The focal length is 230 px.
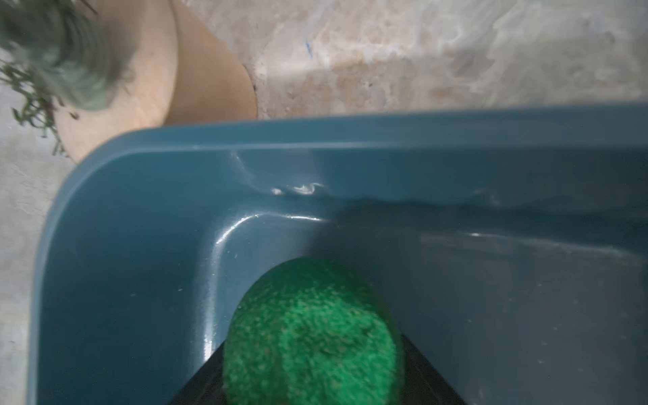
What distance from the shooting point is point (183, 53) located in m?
0.085

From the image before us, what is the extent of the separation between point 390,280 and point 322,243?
0.035 meters

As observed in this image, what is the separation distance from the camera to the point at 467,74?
0.302ft

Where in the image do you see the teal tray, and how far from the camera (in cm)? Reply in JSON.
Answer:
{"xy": [140, 196], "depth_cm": 8.1}

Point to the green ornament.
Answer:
(312, 323)

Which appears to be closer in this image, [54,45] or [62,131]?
[54,45]

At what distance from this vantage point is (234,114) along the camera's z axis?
0.110 metres

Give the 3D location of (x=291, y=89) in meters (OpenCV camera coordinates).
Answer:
(-0.012, -0.059, 0.117)

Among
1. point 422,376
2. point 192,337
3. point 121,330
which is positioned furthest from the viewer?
point 192,337

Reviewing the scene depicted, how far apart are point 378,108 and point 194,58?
0.258ft

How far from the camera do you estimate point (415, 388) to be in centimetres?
6.9

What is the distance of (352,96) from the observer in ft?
0.352

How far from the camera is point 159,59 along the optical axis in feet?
0.271

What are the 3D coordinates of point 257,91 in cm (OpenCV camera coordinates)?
(-3.2, -6.2, 12.4)

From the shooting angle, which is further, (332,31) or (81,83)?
(332,31)

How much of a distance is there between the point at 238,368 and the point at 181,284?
6.8 cm

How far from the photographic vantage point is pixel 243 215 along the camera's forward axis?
0.122 m

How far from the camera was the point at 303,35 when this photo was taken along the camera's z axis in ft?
0.378

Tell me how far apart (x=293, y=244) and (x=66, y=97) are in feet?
0.349
